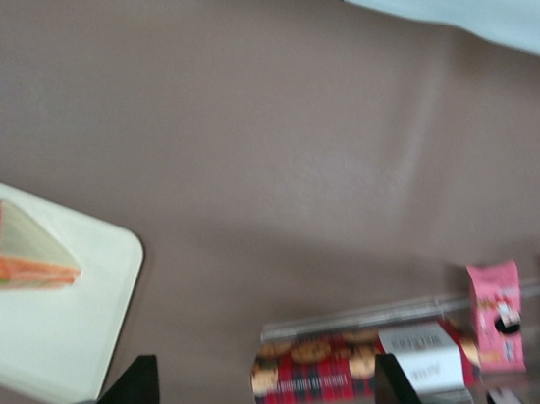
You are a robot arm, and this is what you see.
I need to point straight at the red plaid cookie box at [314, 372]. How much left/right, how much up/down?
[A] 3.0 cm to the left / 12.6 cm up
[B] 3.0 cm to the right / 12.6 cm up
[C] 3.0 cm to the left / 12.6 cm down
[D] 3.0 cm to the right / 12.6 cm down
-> [D]
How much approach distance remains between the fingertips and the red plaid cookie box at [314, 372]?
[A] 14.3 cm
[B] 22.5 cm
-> [B]
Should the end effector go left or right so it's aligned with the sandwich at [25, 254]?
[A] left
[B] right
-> [A]
